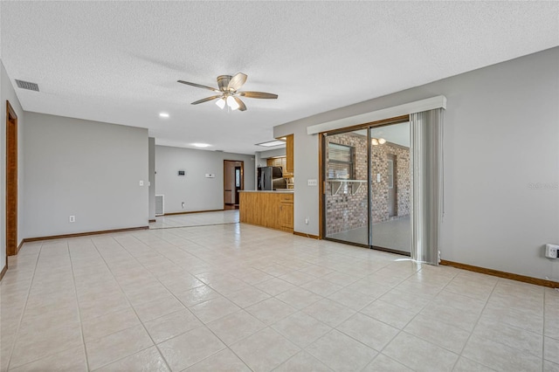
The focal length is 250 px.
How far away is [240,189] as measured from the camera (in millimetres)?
10977

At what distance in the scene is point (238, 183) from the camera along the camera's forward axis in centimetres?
1095

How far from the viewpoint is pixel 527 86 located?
2635mm

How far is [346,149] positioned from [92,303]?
443cm

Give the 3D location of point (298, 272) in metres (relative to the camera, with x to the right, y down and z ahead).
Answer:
(0.23, 1.03, 2.98)

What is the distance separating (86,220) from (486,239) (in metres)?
6.82

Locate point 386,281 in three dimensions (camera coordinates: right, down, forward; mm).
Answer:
(1150, 1028, 2670)

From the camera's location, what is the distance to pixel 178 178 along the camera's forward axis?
29.2 feet

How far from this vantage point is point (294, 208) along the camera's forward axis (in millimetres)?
5398

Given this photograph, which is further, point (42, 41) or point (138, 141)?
point (138, 141)

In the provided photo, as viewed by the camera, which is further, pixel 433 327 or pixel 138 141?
pixel 138 141

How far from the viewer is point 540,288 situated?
2.48 m

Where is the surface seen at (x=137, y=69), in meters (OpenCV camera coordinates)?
(-1.67, -1.37, 2.92)

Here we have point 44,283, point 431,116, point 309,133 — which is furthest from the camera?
point 309,133

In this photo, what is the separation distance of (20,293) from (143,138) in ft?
13.8

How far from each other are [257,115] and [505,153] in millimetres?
3828

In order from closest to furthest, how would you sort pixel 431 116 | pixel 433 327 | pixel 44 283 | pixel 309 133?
pixel 433 327
pixel 44 283
pixel 431 116
pixel 309 133

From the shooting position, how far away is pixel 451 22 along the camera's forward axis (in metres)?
2.09

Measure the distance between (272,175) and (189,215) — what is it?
3.30 m

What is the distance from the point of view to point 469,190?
3016 mm

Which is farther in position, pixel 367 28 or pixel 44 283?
pixel 44 283

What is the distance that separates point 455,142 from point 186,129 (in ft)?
18.0

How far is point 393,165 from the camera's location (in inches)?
173
